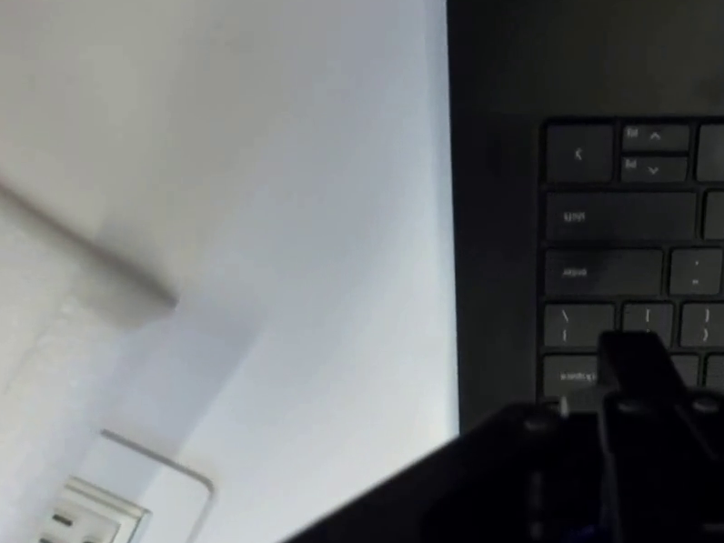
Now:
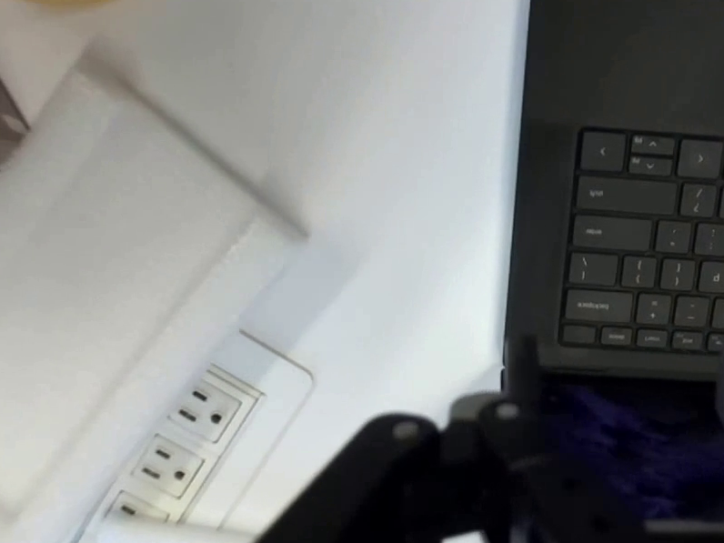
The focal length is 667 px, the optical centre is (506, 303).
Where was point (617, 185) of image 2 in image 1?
[604, 201]
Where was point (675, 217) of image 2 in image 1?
[697, 243]
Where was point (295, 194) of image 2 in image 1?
[147, 246]
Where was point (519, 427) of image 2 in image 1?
on the gripper
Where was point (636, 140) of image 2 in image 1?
[629, 132]
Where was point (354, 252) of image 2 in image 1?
[240, 320]
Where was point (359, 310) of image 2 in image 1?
[259, 397]
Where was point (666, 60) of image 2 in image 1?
[667, 4]
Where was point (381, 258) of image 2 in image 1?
[279, 326]
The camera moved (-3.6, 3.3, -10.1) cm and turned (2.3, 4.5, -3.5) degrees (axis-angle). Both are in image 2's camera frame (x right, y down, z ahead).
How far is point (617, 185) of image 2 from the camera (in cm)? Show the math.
In image 1: (604, 201)
Lens distortion: small
Without the rotation = (604, 201) rotated by (-2.3, -4.5, 3.5) degrees = (556, 233)
Parallax in x = 556 - 617 = -61 px
Pixels from centre = 556 - 506 = 50 px
Depth = (focal length * move right - pixels from centre * move ahead) / parallax = (667 * (-3.6) - 50 * (-10.1)) / (-61) = (-2401.2 - (-505)) / (-61) = -1896.2 / (-61) = 31.1 cm
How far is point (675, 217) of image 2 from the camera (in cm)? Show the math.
In image 1: (697, 243)
Lens distortion: small
Without the rotation = (697, 243) rotated by (-2.3, -4.5, 3.5) degrees = (643, 281)
Parallax in y = 281 - 217 = 64 px
Pixels from centre = 281 - 303 = -22 px
Depth = (focal length * move down - pixels from centre * move ahead) / parallax = (667 * 3.3 - (-22) * (-10.1)) / 64 = (2201.1 - 222.2) / 64 = 1978.9 / 64 = 30.9 cm
